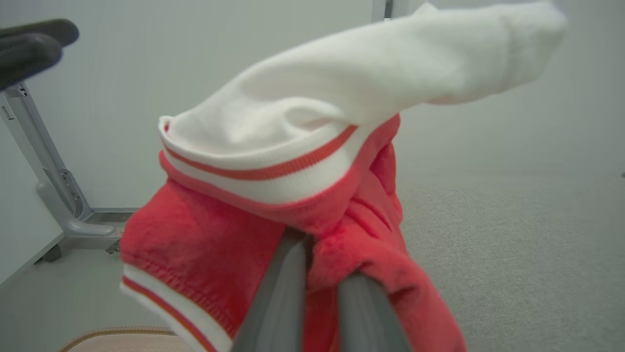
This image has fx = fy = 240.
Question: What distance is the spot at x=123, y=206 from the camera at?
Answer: about 78.2 cm

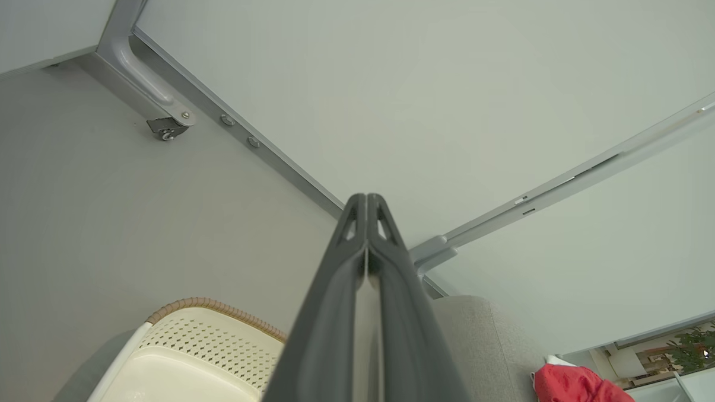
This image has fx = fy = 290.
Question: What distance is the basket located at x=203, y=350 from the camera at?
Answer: about 41.6 cm

